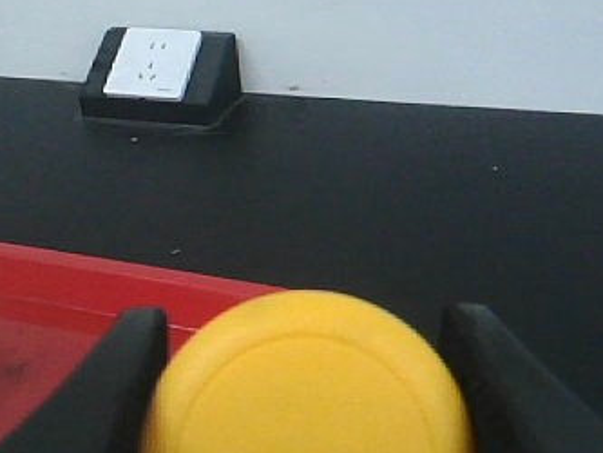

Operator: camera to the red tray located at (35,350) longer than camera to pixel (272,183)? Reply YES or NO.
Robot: NO
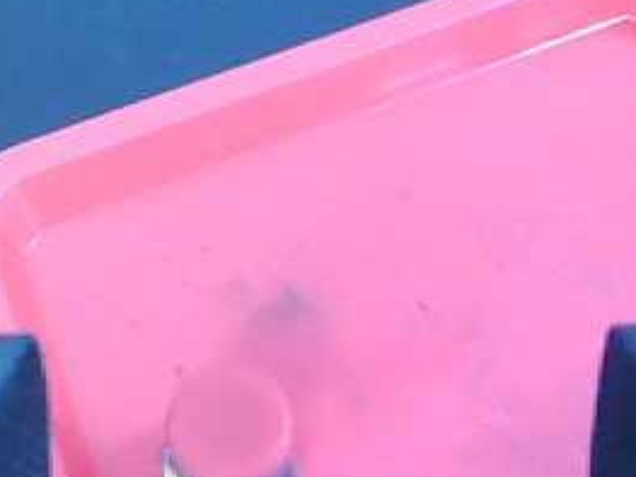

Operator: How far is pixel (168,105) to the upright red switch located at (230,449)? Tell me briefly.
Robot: Roughly 0.153 metres.
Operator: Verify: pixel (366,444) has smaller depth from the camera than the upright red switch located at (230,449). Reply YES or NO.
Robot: NO
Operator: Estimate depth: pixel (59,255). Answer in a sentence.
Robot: It's about 0.463 metres away.
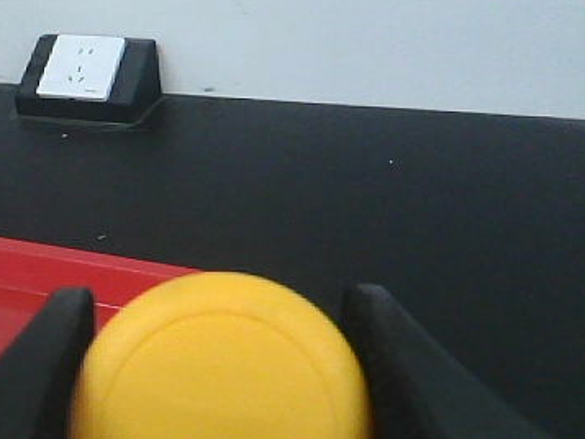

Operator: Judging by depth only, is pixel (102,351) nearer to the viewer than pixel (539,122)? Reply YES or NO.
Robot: YES
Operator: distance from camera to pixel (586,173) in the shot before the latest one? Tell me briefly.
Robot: 0.486 metres from the camera.
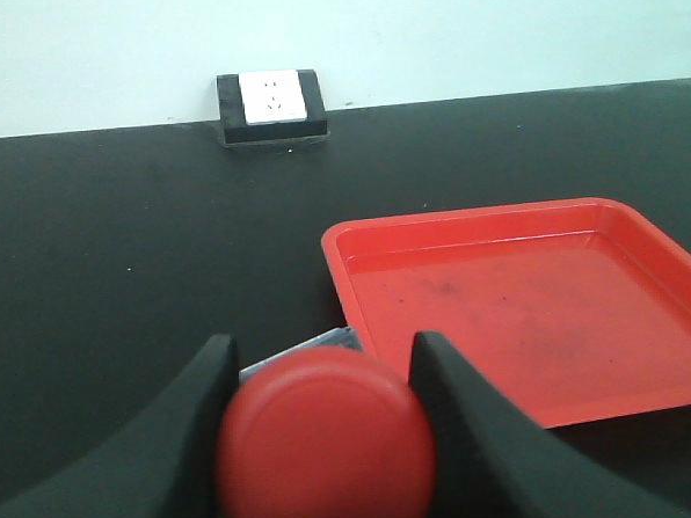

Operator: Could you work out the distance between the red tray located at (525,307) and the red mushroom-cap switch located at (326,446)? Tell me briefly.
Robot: Around 0.462 metres, point to point.
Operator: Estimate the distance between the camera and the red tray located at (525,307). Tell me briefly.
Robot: Close to 0.519 metres.
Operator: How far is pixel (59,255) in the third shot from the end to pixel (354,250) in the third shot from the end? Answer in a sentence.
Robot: I get 0.113 metres.
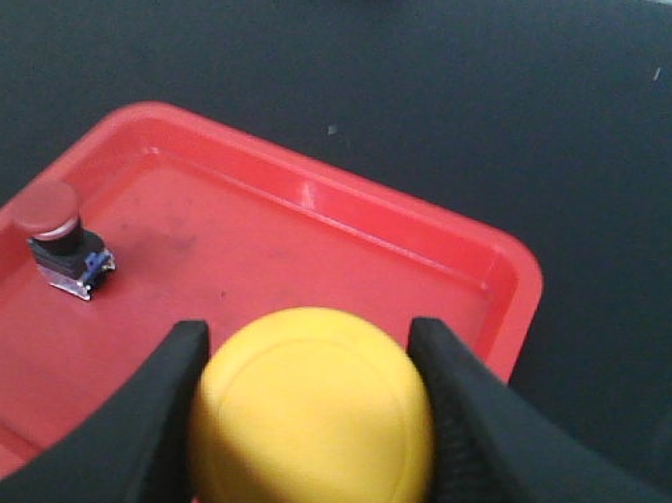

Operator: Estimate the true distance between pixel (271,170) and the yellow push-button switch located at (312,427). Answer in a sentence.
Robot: My estimate is 0.375 metres.
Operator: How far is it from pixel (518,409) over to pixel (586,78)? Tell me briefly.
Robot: About 0.544 metres, straight-line.
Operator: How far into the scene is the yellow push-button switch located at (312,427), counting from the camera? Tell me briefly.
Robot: Depth: 0.099 metres.
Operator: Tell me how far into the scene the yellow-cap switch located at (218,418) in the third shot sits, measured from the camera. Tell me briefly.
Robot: Somewhere near 0.100 metres.
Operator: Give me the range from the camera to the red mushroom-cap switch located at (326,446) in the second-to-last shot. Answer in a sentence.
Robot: The camera is 0.087 metres from the red mushroom-cap switch located at (326,446) in the second-to-last shot.
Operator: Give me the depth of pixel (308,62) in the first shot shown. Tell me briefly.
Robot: 0.917 metres, roughly.
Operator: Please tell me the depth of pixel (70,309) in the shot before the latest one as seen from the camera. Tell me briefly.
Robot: Looks like 0.508 metres.
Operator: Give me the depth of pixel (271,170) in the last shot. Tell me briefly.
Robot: Depth: 0.462 metres.
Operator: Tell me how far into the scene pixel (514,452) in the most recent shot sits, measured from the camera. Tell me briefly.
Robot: Roughly 0.079 metres.
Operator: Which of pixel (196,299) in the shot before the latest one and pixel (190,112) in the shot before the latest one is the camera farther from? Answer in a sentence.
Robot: Pixel (190,112) in the shot before the latest one, it's more distant.
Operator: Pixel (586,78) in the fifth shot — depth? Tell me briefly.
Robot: Approximately 0.569 metres.
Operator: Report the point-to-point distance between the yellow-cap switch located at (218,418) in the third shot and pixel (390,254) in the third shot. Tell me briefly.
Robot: Approximately 0.561 metres.
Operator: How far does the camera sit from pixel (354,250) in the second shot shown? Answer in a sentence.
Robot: Its depth is about 0.467 metres.
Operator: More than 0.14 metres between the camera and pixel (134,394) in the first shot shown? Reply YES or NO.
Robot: NO
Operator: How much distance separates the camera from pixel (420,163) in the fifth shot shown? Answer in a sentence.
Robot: That's 0.502 metres.
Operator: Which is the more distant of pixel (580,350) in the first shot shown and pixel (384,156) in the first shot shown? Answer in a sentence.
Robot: Pixel (384,156) in the first shot shown is further.
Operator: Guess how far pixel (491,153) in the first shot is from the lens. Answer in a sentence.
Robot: The depth is 0.799 metres.
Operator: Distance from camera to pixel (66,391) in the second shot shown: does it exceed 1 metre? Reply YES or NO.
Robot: NO
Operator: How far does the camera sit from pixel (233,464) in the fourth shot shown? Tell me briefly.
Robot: 0.073 metres from the camera.
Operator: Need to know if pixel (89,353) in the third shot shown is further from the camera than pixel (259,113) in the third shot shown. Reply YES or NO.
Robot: NO
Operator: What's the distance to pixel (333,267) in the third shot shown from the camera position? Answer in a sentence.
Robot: That's 0.639 metres.
